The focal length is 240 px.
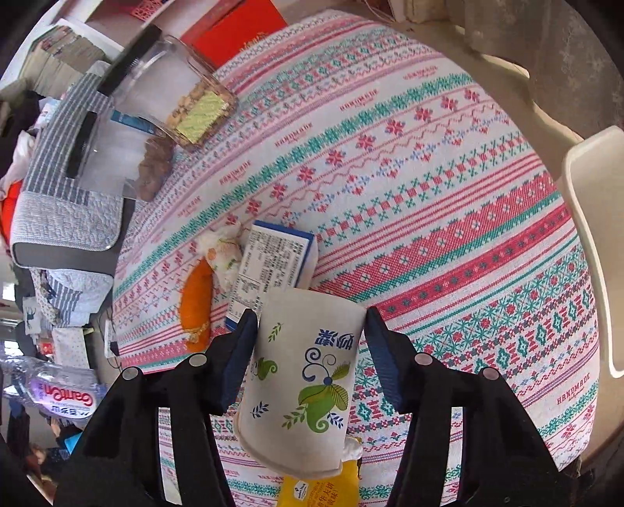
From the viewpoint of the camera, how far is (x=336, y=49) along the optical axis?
20.6 cm

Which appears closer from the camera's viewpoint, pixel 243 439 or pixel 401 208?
pixel 243 439

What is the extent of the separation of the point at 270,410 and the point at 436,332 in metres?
0.115

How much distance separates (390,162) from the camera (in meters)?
0.167

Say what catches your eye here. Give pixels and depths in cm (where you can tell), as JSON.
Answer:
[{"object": "carton", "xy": [272, 265], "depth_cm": 17.5}, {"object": "bin", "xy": [592, 242]}, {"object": "crumpled wrapper", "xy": [222, 254], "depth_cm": 18.7}, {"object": "cup", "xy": [304, 374], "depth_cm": 9.0}, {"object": "yellow packet", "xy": [316, 491]}]

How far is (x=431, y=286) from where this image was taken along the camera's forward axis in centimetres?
14.5

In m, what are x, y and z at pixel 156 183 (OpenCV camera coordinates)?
(-0.222, -0.101, 0.280)

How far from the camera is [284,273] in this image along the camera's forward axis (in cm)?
16.9

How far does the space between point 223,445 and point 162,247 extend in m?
0.249

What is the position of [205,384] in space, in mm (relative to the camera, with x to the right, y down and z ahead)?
(-36, 44, 67)

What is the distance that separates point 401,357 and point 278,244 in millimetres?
121

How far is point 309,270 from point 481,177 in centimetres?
14.6

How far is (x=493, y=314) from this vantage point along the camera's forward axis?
124mm

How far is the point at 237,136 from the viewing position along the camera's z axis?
0.234 metres

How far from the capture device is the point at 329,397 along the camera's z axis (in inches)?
3.48

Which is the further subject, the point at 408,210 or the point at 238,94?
the point at 238,94

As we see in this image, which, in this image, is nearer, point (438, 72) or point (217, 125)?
point (438, 72)

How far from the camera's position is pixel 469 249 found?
137 millimetres
